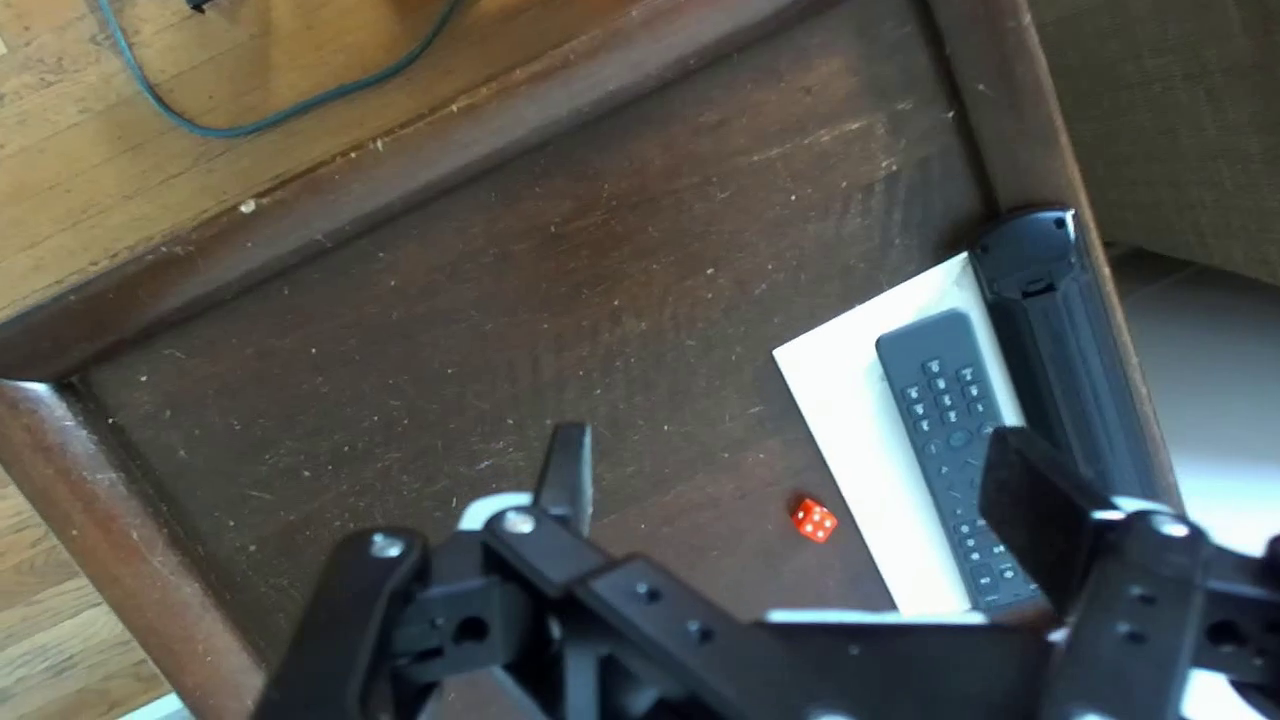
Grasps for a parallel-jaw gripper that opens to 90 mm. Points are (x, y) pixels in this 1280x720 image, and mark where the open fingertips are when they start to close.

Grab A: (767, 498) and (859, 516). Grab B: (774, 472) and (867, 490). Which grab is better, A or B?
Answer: A

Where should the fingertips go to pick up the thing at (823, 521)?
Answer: [[780, 536], [841, 495]]

